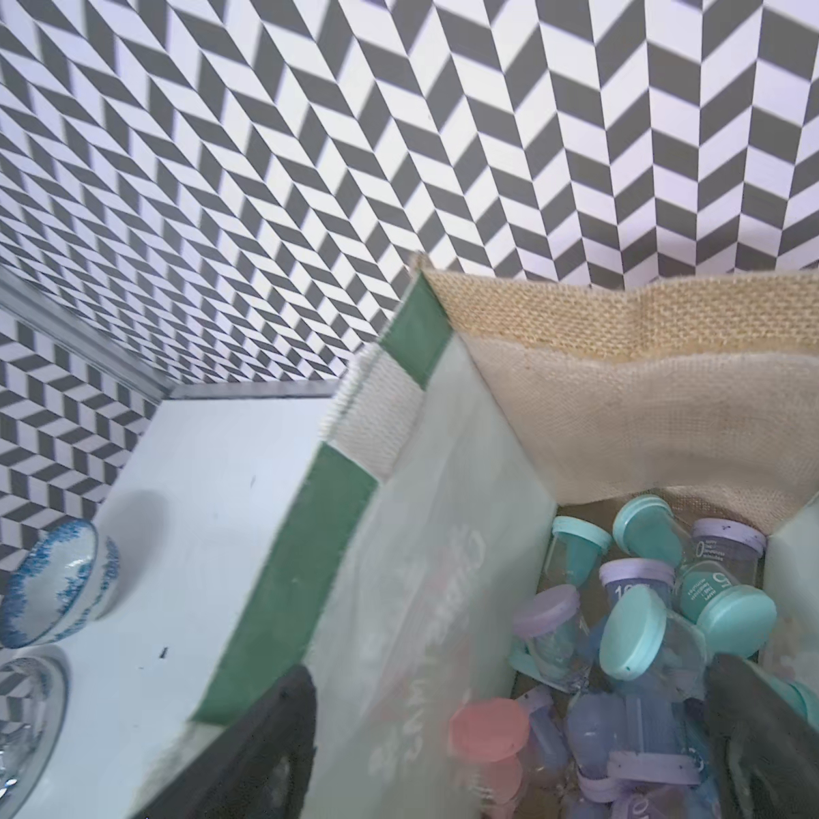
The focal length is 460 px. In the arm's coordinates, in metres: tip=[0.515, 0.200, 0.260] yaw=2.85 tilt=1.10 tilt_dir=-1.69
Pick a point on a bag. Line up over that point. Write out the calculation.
Bag: at (678, 354)
Spot straight below the gripper: (591, 736)
Gap right in the image ≈ 0.063 m
Gap up in the image ≈ 0.098 m
Image right, in the arm's axes = (cos(yaw), sin(yaw)) = (cos(2.85), sin(2.85)) = (-0.958, 0.287)
Image up, in the arm's axes = (-sin(yaw), cos(yaw)) = (-0.287, -0.958)
Move = gap right × image right + gap up × image up = 0.063 × (-0.958, 0.287) + 0.098 × (-0.287, -0.958) = (-0.088, -0.076) m
Target = tip + move = (0.515, 0.200) + (-0.088, -0.076) = (0.427, 0.124) m
Length of the move = √((-0.088)² + (-0.076)²) = 0.116 m
Lined up before moving (within 0.02 m)? 0.116 ≥ 0.02, so no
